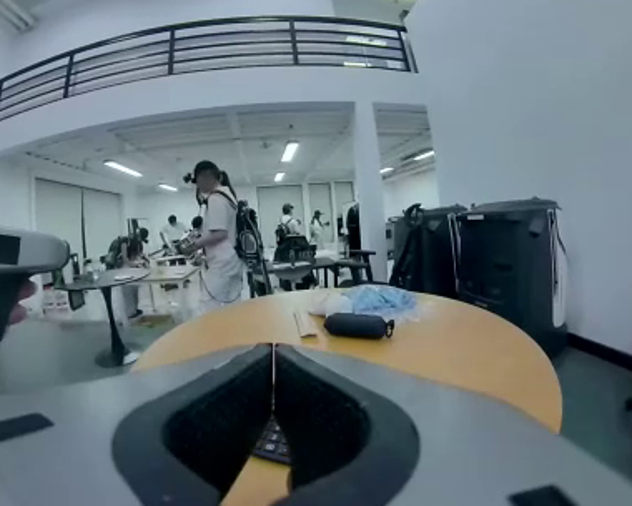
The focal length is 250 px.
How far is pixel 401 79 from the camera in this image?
2488mm

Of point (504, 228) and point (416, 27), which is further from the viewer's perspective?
point (416, 27)

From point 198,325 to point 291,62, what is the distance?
2.864m

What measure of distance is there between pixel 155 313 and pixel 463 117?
439.2 cm

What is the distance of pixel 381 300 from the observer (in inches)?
30.98

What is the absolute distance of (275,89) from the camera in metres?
2.198

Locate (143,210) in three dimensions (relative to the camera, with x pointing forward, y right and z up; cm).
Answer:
(417.3, -335.4, 76.5)

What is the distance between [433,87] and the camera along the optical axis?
93.03 inches

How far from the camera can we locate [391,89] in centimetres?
247.8

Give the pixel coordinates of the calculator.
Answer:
[271,440]

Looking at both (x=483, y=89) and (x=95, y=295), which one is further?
(x=95, y=295)

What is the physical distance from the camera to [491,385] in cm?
37.1

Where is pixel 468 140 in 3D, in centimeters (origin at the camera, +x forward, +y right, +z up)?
(208.6, 147.0, 101.0)

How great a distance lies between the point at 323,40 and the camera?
236.4cm

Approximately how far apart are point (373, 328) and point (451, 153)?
97.14 inches

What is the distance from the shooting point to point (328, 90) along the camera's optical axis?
2.323 metres

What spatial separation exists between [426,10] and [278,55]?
1800mm

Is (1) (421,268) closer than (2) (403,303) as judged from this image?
No
